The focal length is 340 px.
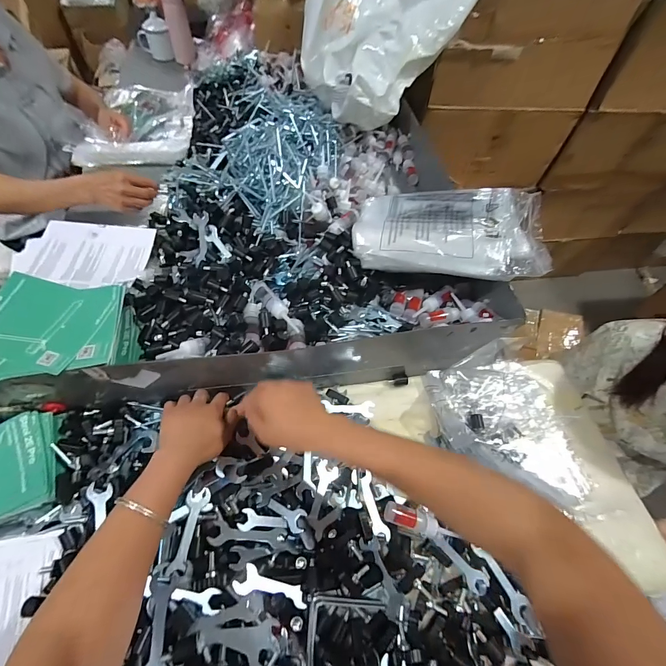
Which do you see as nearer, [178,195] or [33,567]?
[33,567]

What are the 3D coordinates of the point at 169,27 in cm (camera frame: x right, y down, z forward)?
(-52.6, -98.5, 110.2)

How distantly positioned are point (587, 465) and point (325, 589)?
460 millimetres

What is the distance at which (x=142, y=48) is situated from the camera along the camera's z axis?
45.65 inches

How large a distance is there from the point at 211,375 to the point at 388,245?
1.182 feet

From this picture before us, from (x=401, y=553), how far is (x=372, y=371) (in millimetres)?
279

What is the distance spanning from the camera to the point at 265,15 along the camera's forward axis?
3.326 feet

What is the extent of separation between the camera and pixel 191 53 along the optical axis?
116.2cm

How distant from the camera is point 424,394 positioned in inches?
23.56

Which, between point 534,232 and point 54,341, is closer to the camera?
point 54,341

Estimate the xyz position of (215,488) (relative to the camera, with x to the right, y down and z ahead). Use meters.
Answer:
(-0.154, 0.204, 0.448)

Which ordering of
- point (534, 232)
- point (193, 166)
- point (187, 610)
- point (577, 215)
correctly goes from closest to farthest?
1. point (187, 610)
2. point (534, 232)
3. point (193, 166)
4. point (577, 215)

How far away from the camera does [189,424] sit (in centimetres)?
43.1

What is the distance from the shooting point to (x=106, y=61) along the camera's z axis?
205.0cm

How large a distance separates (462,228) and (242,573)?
1.990ft

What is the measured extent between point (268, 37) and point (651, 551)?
150.0cm

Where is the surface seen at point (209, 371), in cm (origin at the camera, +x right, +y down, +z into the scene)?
(-18.6, 5.8, 51.4)

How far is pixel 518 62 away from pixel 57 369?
4.176 ft

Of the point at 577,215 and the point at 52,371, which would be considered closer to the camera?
the point at 52,371

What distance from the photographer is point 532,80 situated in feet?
3.24

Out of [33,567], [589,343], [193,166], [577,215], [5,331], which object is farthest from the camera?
[577,215]

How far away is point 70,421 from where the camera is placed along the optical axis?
49.4 cm

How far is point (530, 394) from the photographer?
615 millimetres
